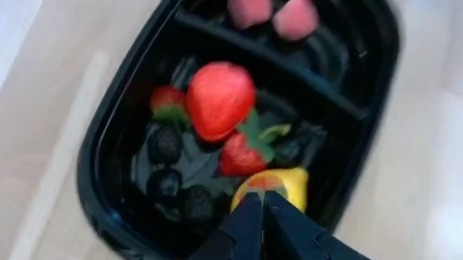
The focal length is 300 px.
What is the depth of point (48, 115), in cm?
19.7
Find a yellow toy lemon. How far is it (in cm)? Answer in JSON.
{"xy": [285, 181], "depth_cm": 18.3}
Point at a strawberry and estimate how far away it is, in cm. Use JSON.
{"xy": [222, 90], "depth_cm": 18.5}
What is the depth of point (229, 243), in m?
0.066
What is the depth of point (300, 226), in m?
0.075
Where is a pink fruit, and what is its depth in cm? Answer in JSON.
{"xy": [248, 1], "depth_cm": 22.4}
